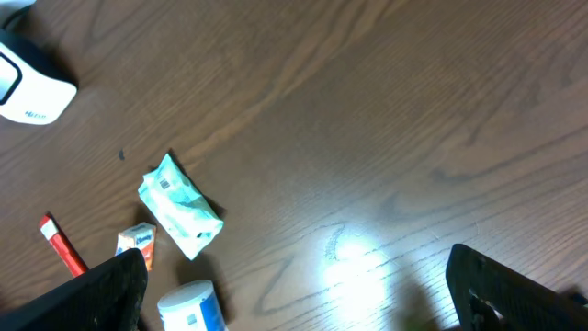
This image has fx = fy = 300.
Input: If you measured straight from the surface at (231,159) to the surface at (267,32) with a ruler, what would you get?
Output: It comes to 0.17 m.
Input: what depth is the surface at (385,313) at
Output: The camera is 0.39 m from the surface at (385,313).
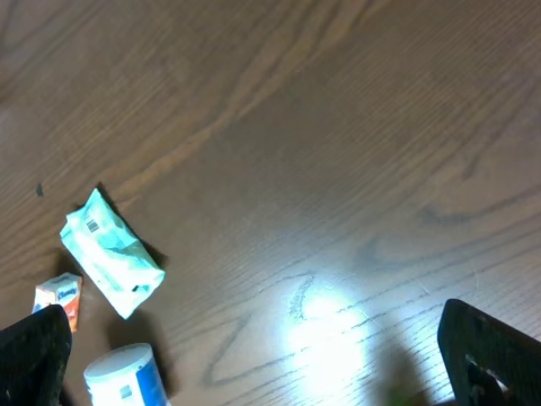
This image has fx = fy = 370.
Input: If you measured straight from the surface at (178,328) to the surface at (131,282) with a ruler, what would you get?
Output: It comes to 0.08 m.
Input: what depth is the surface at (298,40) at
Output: The camera is 0.36 m from the surface at (298,40).
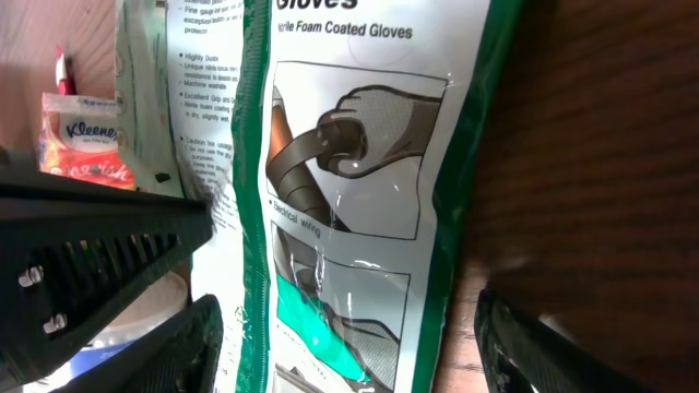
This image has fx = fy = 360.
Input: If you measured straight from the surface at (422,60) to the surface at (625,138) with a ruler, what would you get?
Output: It comes to 0.04 m.
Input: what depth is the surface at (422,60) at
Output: The camera is 0.08 m from the surface at (422,60).
